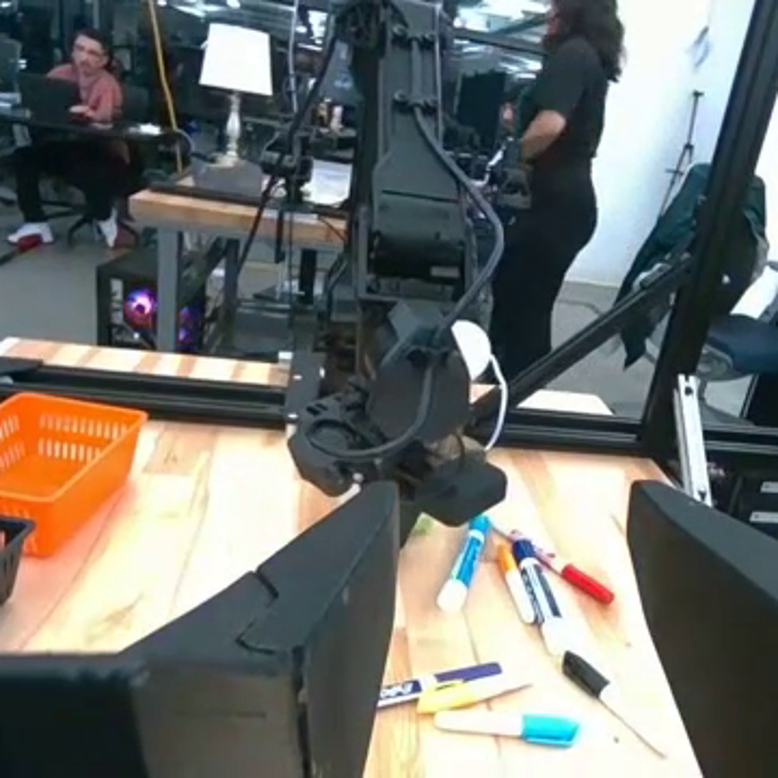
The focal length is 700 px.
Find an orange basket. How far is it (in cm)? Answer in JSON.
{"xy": [35, 463], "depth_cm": 59.0}
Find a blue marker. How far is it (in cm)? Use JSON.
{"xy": [454, 593], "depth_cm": 51.2}
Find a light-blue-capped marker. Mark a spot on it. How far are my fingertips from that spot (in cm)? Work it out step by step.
Where the fingertips would meet: pixel (521, 518), depth ≈ 11.0 cm
Light-blue-capped marker: pixel (545, 731), depth ≈ 41.2 cm
Ahead = object depth - fingertip depth = 41.2 - 11.0 = 30.2 cm
Right of the fingertips ≈ 4.3 cm
Down from the fingertips ≈ 17.9 cm
Distance = √(ahead² + right² + down²) = √(30.2² + 4.3² + 17.9²) = 35.4 cm
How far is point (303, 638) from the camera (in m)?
0.06
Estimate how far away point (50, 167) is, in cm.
387.5
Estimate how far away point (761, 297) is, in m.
2.91
